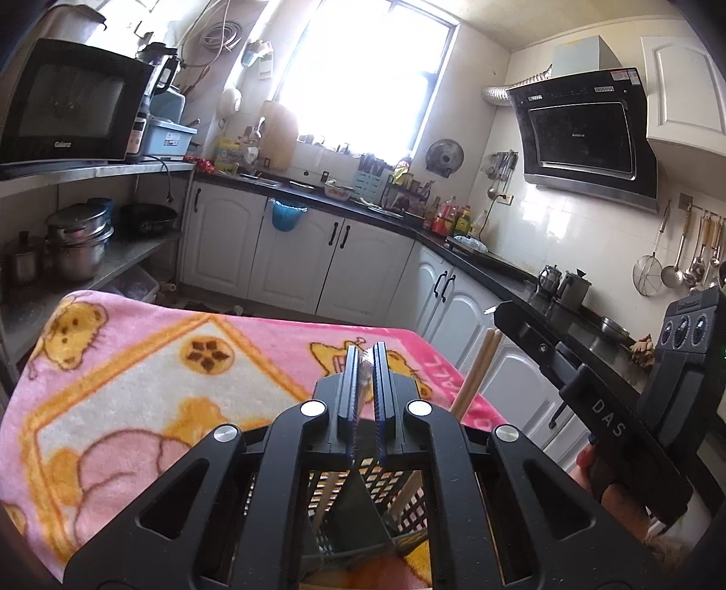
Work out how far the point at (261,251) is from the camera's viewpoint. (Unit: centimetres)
Approx. 138.2 cm
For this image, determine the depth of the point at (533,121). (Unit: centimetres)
Approx. 110.2 cm
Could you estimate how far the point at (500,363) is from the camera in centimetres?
Approx. 76.3 cm
